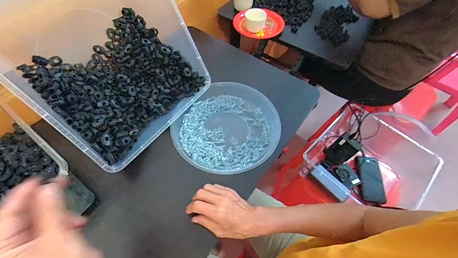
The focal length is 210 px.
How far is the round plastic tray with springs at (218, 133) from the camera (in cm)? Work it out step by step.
Opposite edges: (169, 128), (281, 128)
Physical size ≈ 25.4 cm
Apparent size = 281 - 169 = 112 px
Depth = focal length · physical size / apparent size = 210 · 25.4 / 112 = 47.6 cm
